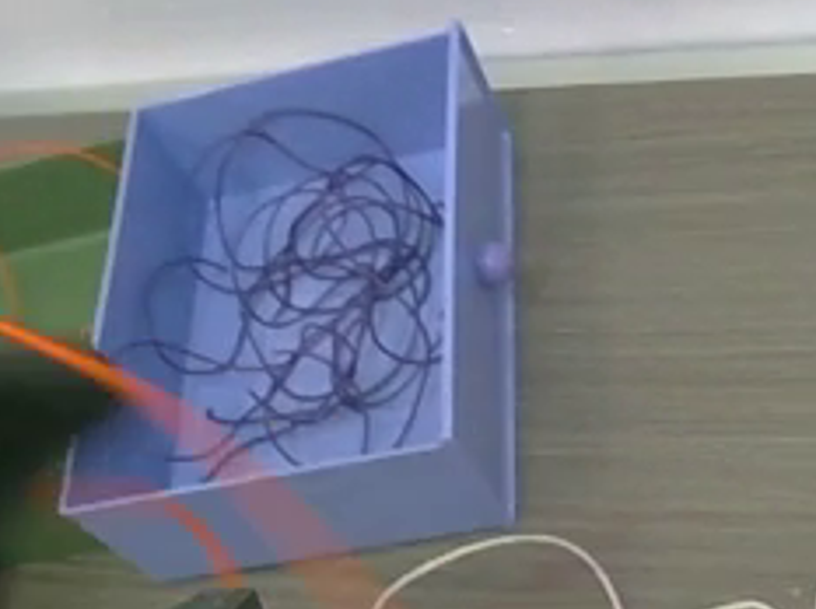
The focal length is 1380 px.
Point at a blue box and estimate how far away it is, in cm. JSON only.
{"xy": [313, 239], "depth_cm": 67.1}
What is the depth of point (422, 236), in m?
0.653
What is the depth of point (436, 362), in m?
0.612
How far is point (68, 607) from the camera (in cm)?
60.7
